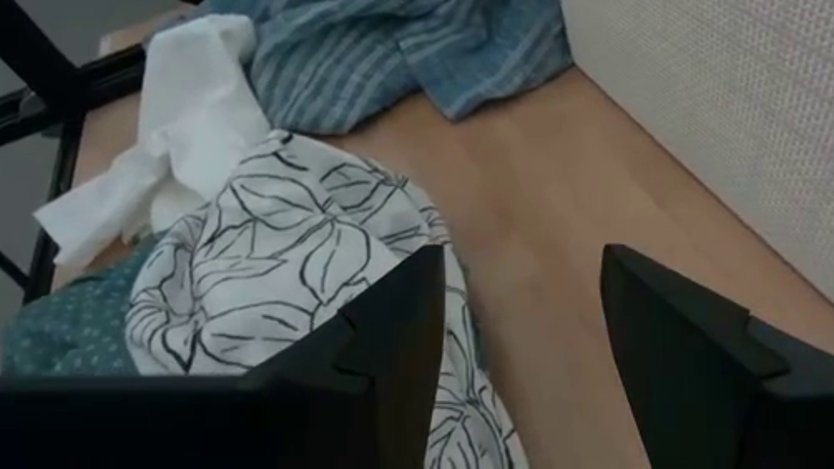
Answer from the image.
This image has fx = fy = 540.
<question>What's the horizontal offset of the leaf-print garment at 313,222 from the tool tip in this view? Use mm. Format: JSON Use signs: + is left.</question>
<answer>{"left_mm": 84}</answer>
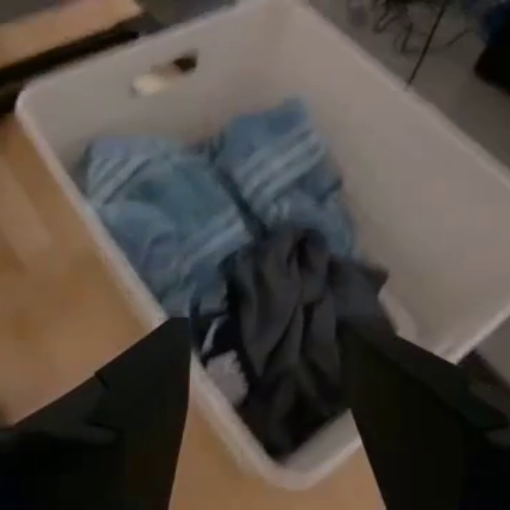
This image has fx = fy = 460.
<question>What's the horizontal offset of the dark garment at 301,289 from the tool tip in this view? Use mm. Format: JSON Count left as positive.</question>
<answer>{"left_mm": -55}</answer>
